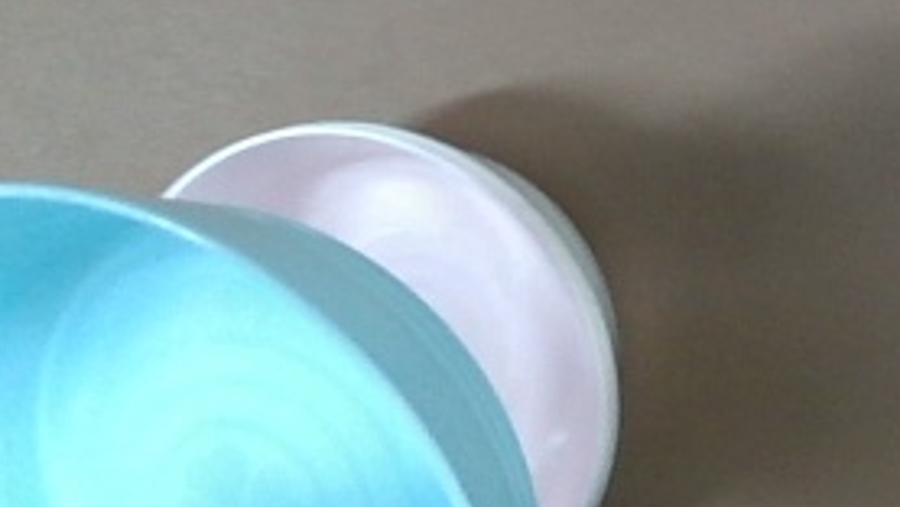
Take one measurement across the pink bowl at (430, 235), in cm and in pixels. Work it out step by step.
True size ≈ 10.5 cm
Opposite edges: (283, 127), (615, 439)
Size in pixels = √((615 − 283)² + (439 − 127)²) = 456 px
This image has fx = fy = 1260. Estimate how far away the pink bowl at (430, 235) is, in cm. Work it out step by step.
Distance from the camera = focal length × true size / size in pixels = 1260 × 10.5 / 456 = 29.0 cm
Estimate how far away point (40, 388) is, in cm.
18.7
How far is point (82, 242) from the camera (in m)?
0.177
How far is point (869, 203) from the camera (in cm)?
28.8
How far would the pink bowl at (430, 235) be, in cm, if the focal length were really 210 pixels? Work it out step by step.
Distance from the camera = focal length × true size / size in pixels = 210 × 10.5 / 456 = 4.8 cm
